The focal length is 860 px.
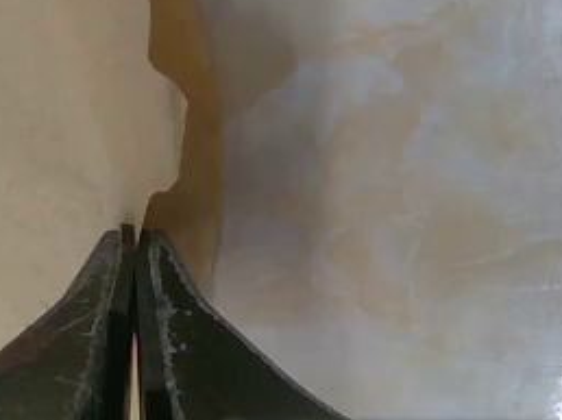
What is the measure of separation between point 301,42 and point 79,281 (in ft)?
0.167

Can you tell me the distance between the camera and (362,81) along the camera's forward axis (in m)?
0.136

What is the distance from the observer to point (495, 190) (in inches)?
5.65

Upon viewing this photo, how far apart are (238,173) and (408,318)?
0.133 feet

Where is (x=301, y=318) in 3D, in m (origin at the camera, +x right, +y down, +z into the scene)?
(0.003, 0.020, 0.161)

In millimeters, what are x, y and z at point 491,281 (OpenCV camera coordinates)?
(35, 12, 152)

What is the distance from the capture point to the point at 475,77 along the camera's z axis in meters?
0.134

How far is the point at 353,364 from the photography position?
0.539 feet

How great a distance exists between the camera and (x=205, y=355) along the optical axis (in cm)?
9.1

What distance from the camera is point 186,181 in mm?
147

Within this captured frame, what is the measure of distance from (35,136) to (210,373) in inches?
2.87

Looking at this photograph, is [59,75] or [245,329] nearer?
[59,75]

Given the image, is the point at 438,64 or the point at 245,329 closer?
the point at 438,64

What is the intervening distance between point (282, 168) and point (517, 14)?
44mm

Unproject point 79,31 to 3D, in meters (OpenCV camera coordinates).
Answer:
(-0.032, -0.029, 0.134)

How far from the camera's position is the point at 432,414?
0.552 feet

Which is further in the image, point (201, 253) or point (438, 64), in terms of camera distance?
point (201, 253)

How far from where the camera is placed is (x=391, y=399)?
0.550ft

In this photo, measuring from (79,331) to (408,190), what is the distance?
6.8cm

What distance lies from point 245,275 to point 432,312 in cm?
3.3

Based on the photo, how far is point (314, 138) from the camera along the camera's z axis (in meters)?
0.142
